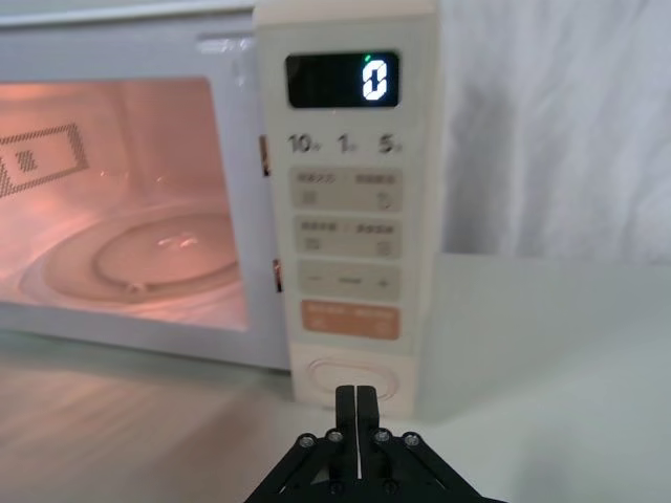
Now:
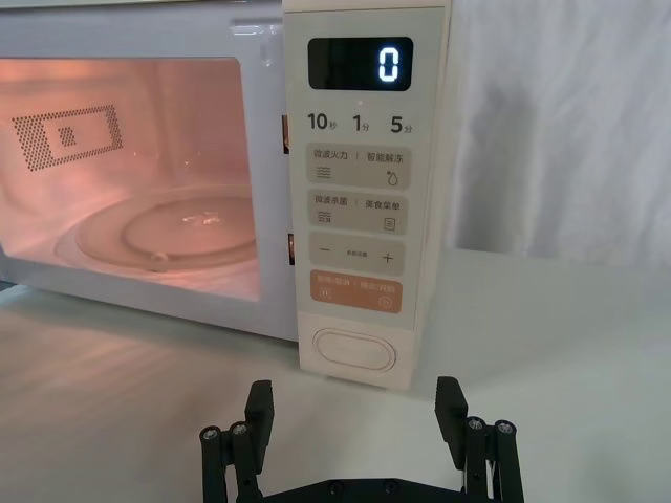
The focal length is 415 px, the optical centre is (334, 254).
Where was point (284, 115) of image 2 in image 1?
[262, 136]
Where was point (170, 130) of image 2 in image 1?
[139, 147]
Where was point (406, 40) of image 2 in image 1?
[391, 55]
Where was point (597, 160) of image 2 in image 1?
[578, 156]
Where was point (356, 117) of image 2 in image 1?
[342, 138]
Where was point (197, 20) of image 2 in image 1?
[160, 38]
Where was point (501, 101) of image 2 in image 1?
[480, 101]
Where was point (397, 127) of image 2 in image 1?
[387, 146]
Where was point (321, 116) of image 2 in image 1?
[303, 138]
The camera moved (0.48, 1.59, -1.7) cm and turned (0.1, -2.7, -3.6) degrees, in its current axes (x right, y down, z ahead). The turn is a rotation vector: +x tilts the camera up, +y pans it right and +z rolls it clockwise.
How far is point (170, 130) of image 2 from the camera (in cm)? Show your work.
Match in image 1: (139, 147)
Lens distortion: small
Corrected for the turn = (139, 147) rotated by (-0.1, 2.7, 3.6) degrees = (169, 139)
Shift in y = 139 - 130 = 9 px, too small to triangulate
Estimated depth ≈ 55.7 cm
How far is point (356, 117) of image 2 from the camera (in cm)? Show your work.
Match in image 1: (342, 138)
Lens distortion: small
Corrected for the turn = (342, 138) rotated by (-0.1, 2.7, 3.6) degrees = (369, 140)
Shift in y = 140 - 117 = 23 px
Pixels from centre = 140 - 254 = -114 px
Depth = (focal length * move down - pixels from centre * move ahead) / shift = (415 * 1.59 - (-114) * (-1.7)) / 23 = (659.85 - 193.8) / 23 = 466.05 / 23 = 20.3 cm
